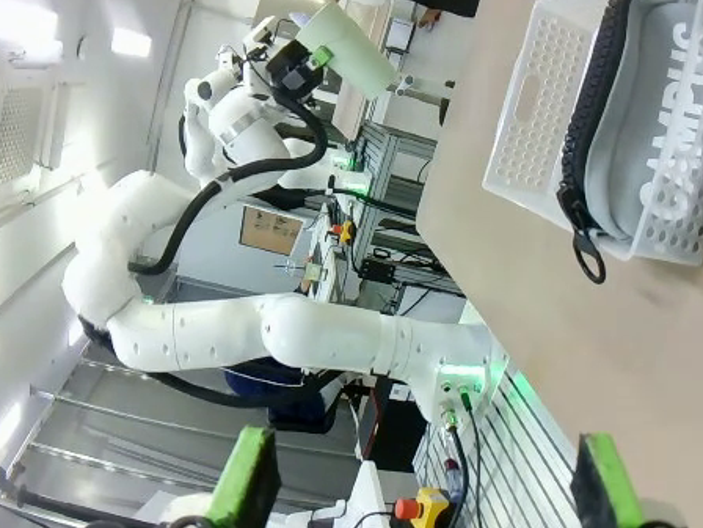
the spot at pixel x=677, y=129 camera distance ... 315 mm
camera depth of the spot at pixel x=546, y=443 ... 725 mm
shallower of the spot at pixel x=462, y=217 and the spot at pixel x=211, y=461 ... the spot at pixel x=462, y=217
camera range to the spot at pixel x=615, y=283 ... 449 mm
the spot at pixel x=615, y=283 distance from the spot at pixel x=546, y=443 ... 363 mm
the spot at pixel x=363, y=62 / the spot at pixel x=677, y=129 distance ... 614 mm
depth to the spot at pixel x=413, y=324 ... 977 mm
